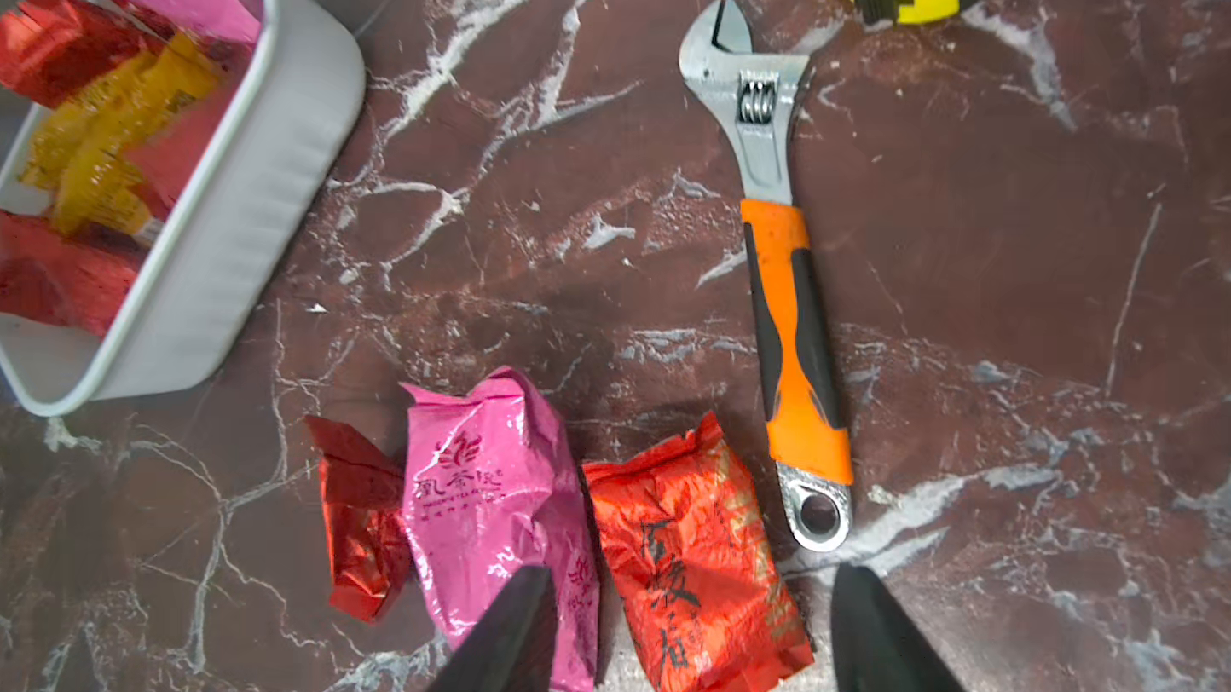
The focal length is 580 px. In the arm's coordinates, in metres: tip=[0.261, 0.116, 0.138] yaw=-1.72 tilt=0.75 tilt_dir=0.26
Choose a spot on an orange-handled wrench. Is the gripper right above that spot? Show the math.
Orange-handled wrench: pixel (744, 84)
Where the gripper would land: (806, 494)
Offset right in the picture ≈ -0.019 m
Offset up in the picture ≈ 0.147 m
Picture right, in the arm's axes = (cos(yaw), sin(yaw)) = (cos(-1.72), sin(-1.72)) = (-0.149, -0.989)
Picture up, in the arm's axes = (-sin(yaw), cos(yaw)) = (0.989, -0.149)
Move = offset right × picture right + offset up × picture up = -0.019 × (-0.149, -0.989) + 0.147 × (0.989, -0.149) = (0.148, -0.003) m
New position = tip + move = (0.261, 0.116) + (0.148, -0.003) = (0.409, 0.113) m
Distance to move = √(0.148² + (-0.003)²) = 0.148 m
Lined up (within 0.02 m)? 0.148 ≥ 0.02, so no
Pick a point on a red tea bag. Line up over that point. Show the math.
Red tea bag: pixel (716, 627)
Where the gripper would land: (806, 494)
Offset right in the picture ≈ -0.029 m
Offset up in the picture ≈ -0.039 m
Picture right, in the arm's axes = (cos(yaw), sin(yaw)) = (cos(-1.72), sin(-1.72)) = (-0.149, -0.989)
Picture up, in the arm's axes = (-sin(yaw), cos(yaw)) = (0.989, -0.149)
Move = offset right × picture right + offset up × picture up = -0.029 × (-0.149, -0.989) + (-0.039) × (0.989, -0.149) = (-0.034, 0.034) m
New position = tip + move = (0.261, 0.116) + (-0.034, 0.034) = (0.227, 0.150) m
Distance to move = √((-0.034)² + 0.034²) = 0.048 m
Lined up already (within 0.02 m)? 0.048 ≥ 0.02, so no
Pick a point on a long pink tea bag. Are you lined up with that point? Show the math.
Long pink tea bag: pixel (494, 506)
Where the gripper would land: (806, 494)
Offset right in the picture ≈ -0.108 m
Offset up in the picture ≈ -0.006 m
Picture right, in the arm's axes = (cos(yaw), sin(yaw)) = (cos(-1.72), sin(-1.72)) = (-0.149, -0.989)
Picture up, in the arm's axes = (-sin(yaw), cos(yaw)) = (0.989, -0.149)
Move = offset right × picture right + offset up × picture up = -0.108 × (-0.149, -0.989) + (-0.006) × (0.989, -0.149) = (0.010, 0.108) m
New position = tip + move = (0.261, 0.116) + (0.010, 0.108) = (0.271, 0.224) m
Distance to move = √(0.010² + 0.108²) = 0.108 m
Lined up (within 0.02 m)? 0.108 ≥ 0.02, so no
